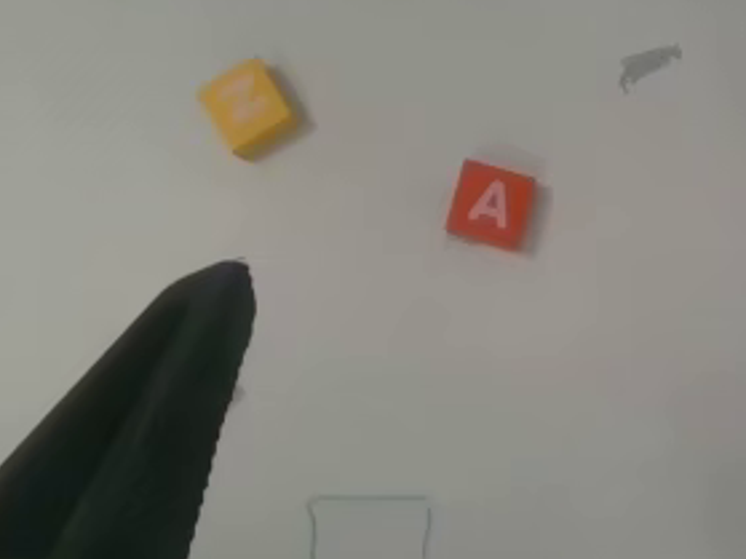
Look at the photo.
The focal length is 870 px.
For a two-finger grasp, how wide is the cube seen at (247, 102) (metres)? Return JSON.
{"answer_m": 0.029}
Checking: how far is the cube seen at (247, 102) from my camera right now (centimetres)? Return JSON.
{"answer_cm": 35.1}
